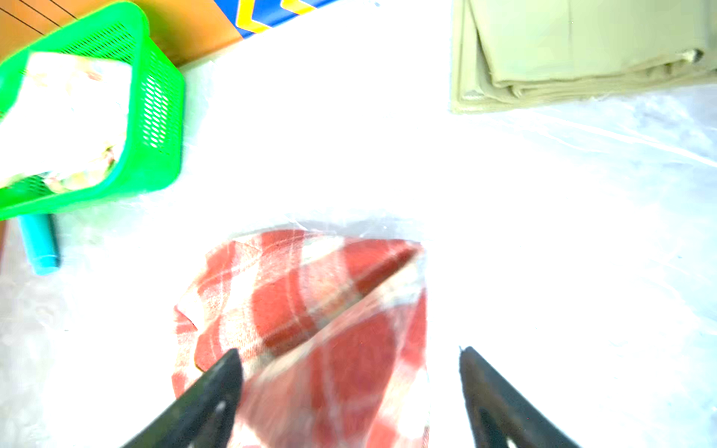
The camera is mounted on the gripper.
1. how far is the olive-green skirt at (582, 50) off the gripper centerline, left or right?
right by 22.8 centimetres
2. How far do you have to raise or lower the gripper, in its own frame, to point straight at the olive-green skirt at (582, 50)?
up by 11.2 centimetres
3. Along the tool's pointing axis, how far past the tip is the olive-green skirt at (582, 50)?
approx. 22.0 centimetres
